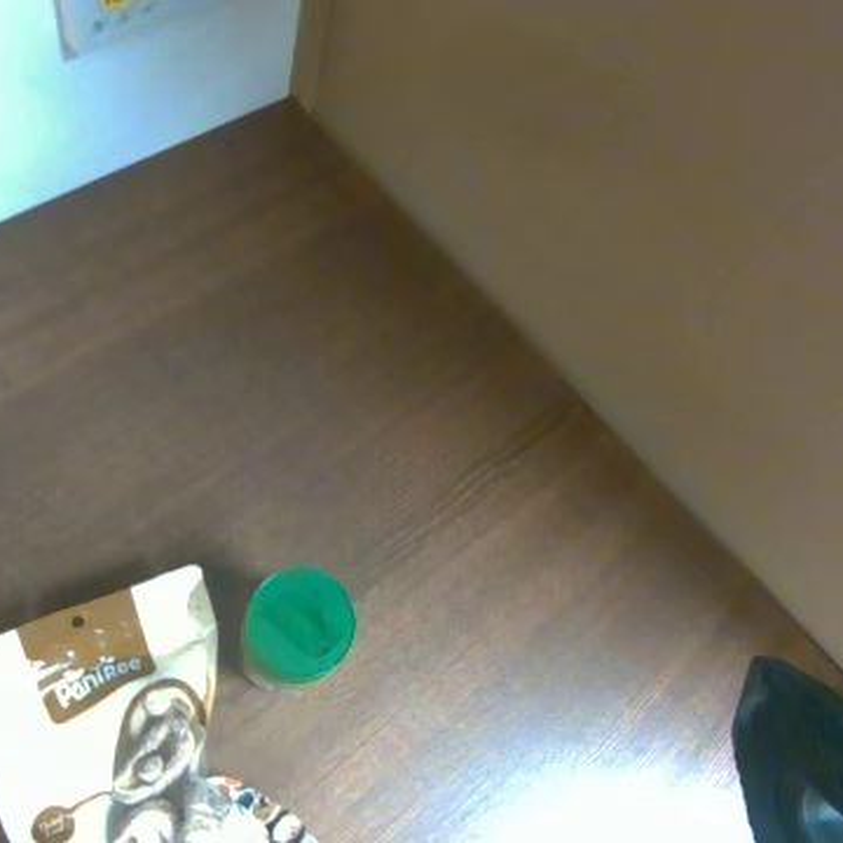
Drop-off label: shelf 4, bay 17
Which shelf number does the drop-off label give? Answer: Shelf 4
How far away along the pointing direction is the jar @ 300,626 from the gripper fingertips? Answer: Roughly 0.285 m.
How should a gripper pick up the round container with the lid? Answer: Close the fingers evenly around its sides and keep it upright while lifting.
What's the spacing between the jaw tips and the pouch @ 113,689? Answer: Roughly 0.416 m.
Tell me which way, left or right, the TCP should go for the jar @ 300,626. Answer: Left.
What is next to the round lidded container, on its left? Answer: A white and brown PanTree pouch is next to it on the left.
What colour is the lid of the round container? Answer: The lid is green.
